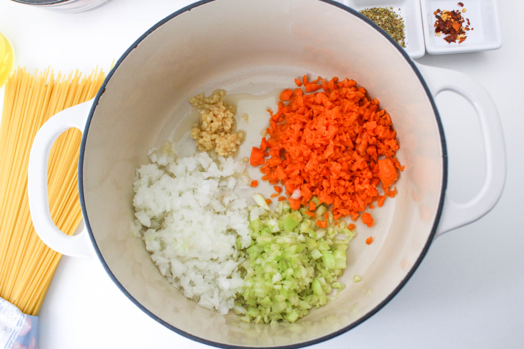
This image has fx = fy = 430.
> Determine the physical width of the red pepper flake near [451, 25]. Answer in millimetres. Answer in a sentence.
The width across the red pepper flake near [451, 25] works out to 28 mm.
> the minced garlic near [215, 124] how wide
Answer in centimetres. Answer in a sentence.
From the image, the width of the minced garlic near [215, 124] is estimated at 3.5 cm.
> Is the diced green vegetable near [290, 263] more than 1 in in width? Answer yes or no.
Yes.
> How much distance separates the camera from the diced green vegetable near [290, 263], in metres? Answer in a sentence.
From the viewpoint of this photo, the diced green vegetable near [290, 263] is 0.308 m away.
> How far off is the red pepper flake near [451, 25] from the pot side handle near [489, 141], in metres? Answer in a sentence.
The direct distance between the pot side handle near [489, 141] and the red pepper flake near [451, 25] works out to 0.125 m.
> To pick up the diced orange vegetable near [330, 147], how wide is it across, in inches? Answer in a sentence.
The physical width of the diced orange vegetable near [330, 147] comes out to 4.1 in.
